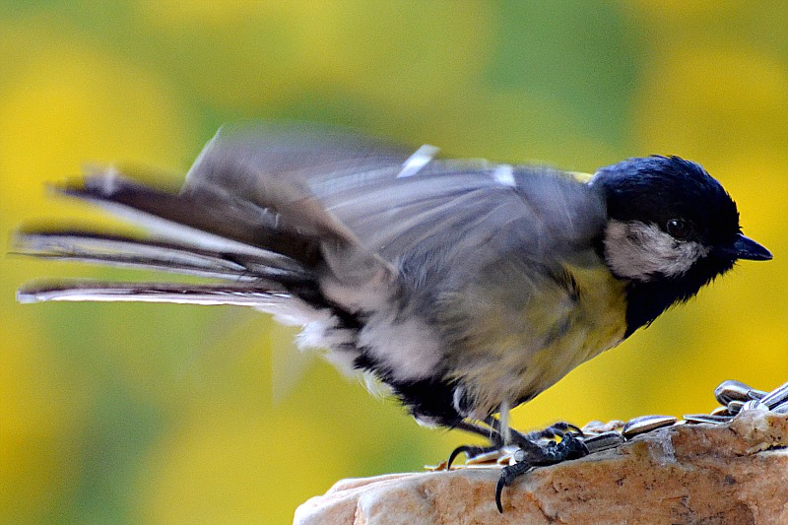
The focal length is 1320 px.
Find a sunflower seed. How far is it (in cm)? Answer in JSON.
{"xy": [646, 425], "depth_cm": 24.0}
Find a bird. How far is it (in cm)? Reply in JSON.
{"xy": [411, 259], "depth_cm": 24.3}
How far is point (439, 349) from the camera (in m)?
0.243
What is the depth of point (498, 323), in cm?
24.0
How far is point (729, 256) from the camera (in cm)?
25.2
